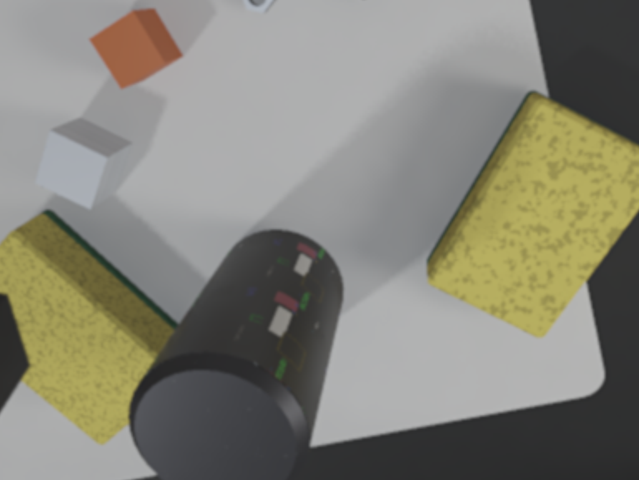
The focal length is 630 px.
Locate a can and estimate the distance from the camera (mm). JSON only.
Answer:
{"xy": [243, 372], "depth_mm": 211}

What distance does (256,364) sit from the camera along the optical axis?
213 millimetres

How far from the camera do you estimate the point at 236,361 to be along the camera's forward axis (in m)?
0.212

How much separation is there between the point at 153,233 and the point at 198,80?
3.33 inches

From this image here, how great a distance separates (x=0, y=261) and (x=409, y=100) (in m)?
0.211

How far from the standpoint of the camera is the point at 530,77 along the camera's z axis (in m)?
0.277

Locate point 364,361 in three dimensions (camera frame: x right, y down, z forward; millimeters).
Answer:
(24, 66, 345)

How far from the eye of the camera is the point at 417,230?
311 millimetres

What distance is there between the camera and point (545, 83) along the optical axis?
0.908 ft

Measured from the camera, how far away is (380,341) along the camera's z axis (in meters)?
0.339

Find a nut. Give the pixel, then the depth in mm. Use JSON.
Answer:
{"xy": [249, 0], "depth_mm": 277}

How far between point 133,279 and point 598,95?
25.0 cm

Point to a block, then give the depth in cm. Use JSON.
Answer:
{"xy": [136, 47], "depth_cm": 27.2}

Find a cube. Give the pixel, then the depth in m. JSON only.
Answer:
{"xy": [83, 161], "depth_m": 0.292}

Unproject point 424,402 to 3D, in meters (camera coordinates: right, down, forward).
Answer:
(0.058, 0.090, 0.350)

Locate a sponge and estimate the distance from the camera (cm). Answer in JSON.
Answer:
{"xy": [75, 321], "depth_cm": 31.9}

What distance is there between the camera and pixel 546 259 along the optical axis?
28.1cm

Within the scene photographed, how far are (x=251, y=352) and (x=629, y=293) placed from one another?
200 mm

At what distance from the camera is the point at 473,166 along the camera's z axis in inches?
11.63
